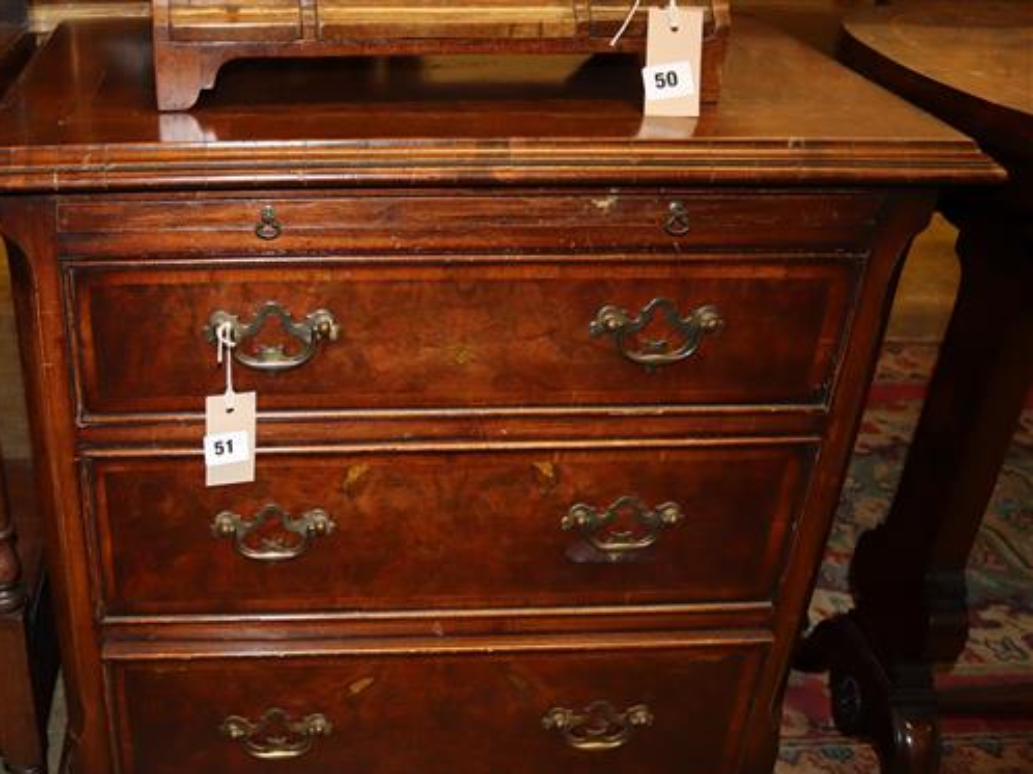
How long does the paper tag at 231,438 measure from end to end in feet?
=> 0.2 feet
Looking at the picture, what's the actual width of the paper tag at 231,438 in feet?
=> 0.1 feet
